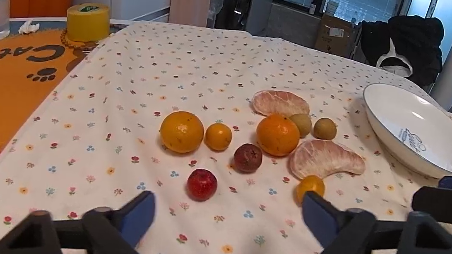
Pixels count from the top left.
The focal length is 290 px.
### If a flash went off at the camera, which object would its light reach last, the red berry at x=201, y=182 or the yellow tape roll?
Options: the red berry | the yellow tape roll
the yellow tape roll

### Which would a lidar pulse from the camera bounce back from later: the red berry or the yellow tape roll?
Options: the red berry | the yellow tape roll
the yellow tape roll

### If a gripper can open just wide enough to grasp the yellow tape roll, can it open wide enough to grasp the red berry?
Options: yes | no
yes

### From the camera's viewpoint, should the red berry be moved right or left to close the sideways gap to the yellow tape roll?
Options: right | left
left

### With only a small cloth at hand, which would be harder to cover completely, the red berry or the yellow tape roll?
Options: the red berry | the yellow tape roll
the yellow tape roll

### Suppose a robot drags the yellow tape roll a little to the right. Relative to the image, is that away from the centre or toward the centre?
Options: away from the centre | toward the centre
toward the centre

